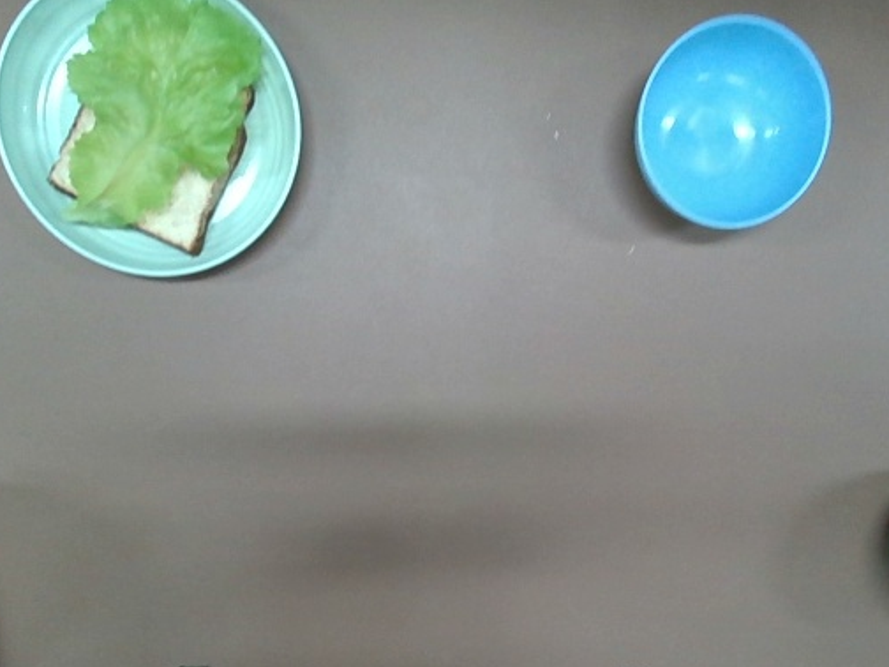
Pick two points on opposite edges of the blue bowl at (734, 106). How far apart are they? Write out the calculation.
Real size ≈ 13.5 cm
Edge pixels: (650, 79), (820, 164)
Apparent size = √((820 − 650)² + (164 − 79)²) = 190 px
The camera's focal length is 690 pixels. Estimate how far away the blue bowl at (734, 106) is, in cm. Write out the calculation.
Depth = focal length × real size ÷ apparent size = 690 × 13.5 ÷ 190 = 49.0 cm
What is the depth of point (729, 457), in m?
0.553
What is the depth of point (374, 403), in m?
0.524
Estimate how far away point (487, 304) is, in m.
0.516
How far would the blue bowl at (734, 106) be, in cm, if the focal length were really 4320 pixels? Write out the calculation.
Depth = focal length × real size ÷ apparent size = 4320 × 13.5 ÷ 190 = 306.9 cm
